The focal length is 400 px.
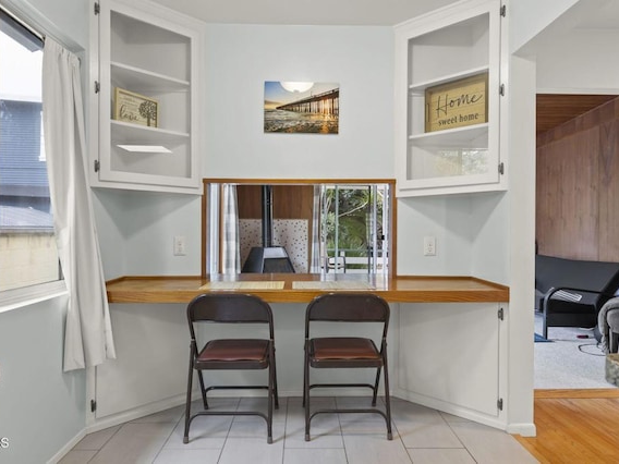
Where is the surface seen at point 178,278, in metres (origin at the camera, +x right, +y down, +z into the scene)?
(-0.86, 0.30, 2.63)

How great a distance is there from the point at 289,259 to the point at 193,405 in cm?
115

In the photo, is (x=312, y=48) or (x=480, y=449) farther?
(x=312, y=48)

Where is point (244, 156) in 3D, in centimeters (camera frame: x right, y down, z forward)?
(-43, -50, 265)

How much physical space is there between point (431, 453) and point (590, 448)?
34.0 inches

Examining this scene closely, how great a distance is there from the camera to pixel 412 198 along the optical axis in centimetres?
267

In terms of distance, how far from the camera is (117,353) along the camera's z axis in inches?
90.8

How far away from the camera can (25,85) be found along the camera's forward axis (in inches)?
71.0

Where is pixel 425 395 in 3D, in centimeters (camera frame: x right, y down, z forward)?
(73, 104, 255)

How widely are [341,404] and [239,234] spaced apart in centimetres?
134

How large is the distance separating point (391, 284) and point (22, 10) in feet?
7.32

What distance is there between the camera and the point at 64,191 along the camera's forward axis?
1933 millimetres

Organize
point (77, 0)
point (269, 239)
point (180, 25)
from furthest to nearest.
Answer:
point (269, 239), point (180, 25), point (77, 0)

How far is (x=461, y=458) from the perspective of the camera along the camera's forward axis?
6.48ft

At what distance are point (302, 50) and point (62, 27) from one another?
1.35 m

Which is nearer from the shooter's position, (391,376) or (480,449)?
(480,449)

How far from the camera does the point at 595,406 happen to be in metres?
2.58

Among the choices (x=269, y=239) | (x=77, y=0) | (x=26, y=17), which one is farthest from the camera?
(x=269, y=239)

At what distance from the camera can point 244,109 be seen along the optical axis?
2642mm

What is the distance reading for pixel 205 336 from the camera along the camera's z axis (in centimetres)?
266

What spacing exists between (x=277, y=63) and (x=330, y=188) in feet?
3.01

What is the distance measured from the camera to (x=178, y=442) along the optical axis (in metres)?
2.10

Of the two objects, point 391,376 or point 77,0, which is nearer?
point 77,0
